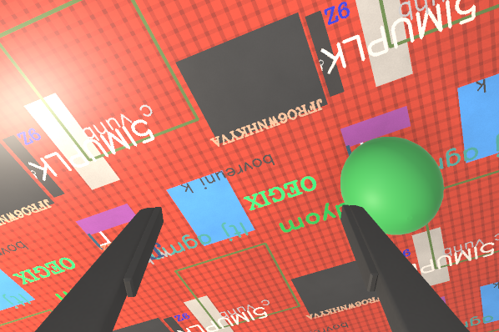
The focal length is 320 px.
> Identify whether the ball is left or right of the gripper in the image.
Right
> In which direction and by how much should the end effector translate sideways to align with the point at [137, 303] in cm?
Left: 12.0 cm
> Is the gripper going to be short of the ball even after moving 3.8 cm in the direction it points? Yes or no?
Yes
